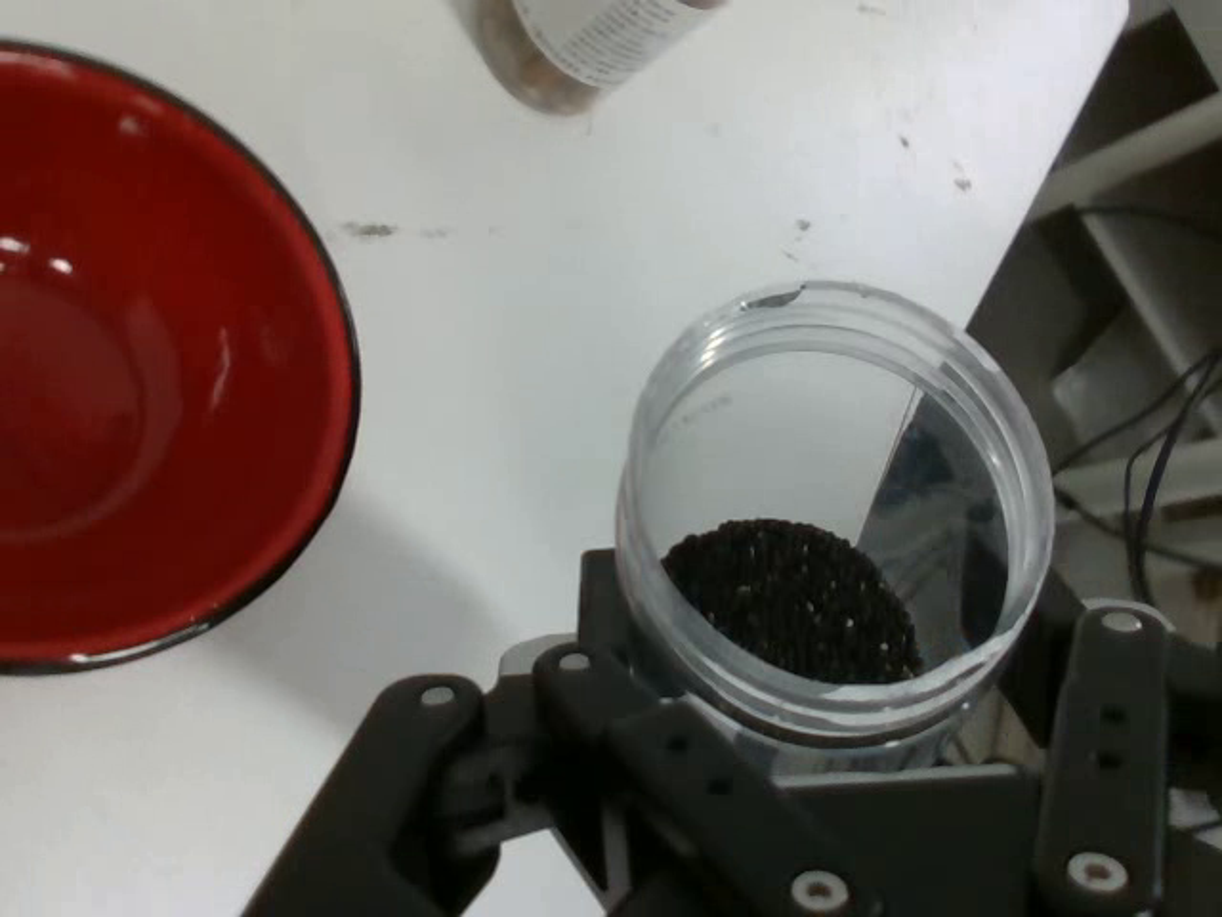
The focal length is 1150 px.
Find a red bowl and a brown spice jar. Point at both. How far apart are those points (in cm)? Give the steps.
Red bowl: at (132, 363), depth ≈ 33.3 cm
Brown spice jar: at (573, 48), depth ≈ 41.4 cm
Difference in the image plane ≈ 17.1 cm
Depth difference = 41.4 − 33.3 = 8.1 cm
Distance = √(difference in the image plane² + depth difference²) = √(17.1² + 8.1²) = 18.9 cm
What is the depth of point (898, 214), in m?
0.574
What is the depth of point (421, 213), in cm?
41.1
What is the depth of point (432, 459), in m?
0.395
